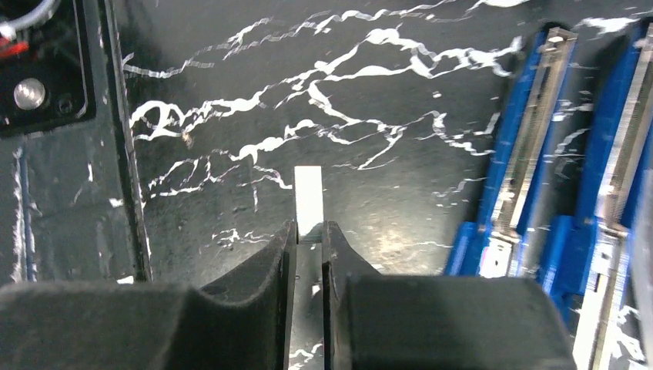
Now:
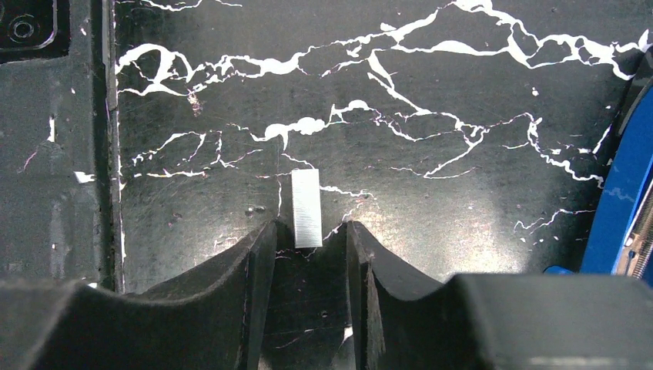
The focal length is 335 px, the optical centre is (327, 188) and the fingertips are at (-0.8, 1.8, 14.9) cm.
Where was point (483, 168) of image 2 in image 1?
[403, 156]
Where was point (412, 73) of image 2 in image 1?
[343, 94]
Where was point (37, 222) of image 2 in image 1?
[87, 238]
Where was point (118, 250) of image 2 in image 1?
[145, 252]
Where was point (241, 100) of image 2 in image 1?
[220, 132]
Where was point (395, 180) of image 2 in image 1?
[338, 174]
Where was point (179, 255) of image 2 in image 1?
[188, 248]
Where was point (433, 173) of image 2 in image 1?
[366, 165]
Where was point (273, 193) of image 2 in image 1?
[250, 195]
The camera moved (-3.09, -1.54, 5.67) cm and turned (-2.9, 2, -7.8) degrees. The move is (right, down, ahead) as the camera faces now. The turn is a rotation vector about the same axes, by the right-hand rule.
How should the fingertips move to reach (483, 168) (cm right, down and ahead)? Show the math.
Same point in image 1: (403, 156)
Lens distortion: small
Without the rotation = (403, 156) rotated by (2.9, -2, 7.8) degrees = (396, 149)
Disparity in x = 396 - 483 = -87 px
Pixels from centre = 396 - 327 = 69 px
Depth = (focal length · move right - pixels from centre · move ahead) / disparity = (335 · (-3.09) - 69 · 5.67) / (-87) = (-1035.15 - 391.23) / (-87) = -1426.38 / (-87) = 16.4 cm
Right of the camera = (x - centre x) · depth / focal length = (483 - 327) · 16.4 / 335 = 7.6 cm
Down from the camera = (y - centre y) · depth / focal length = (168 - 188) · 16.4 / 335 = -1.0 cm
From the fingertips = (right, down, depth) - fingertips = (7.6, -1.0, 16.4) - (-0.8, 1.8, 14.9) = (8.4, -2.8, 1.5) cm
If I closed now, would that point be between the fingertips? no
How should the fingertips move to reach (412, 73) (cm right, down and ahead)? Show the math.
Same point in image 1: (343, 94)
Lens distortion: small
Without the rotation = (343, 94) rotated by (2.9, -2, 7.8) degrees = (345, 78)
Disparity in x = 345 - 412 = -67 px
Pixels from centre = 345 - 327 = 18 px
Depth = (focal length · move right - pixels from centre · move ahead) / disparity = (335 · (-3.09) - 18 · 5.67) / (-67) = (-1035.15 - 102.06) / (-67) = -1137.21 / (-67) = 17.0 cm
Right of the camera = (x - centre x) · depth / focal length = (412 - 327) · 17.0 / 335 = 4.3 cm
Down from the camera = (y - centre y) · depth / focal length = (73 - 188) · 17.0 / 335 = -5.8 cm
From the fingertips = (right, down, depth) - fingertips = (4.3, -5.8, 17.0) - (-0.8, 1.8, 14.9) = (5.1, -7.6, 2.1) cm
If I closed now, would that point be between the fingertips? no
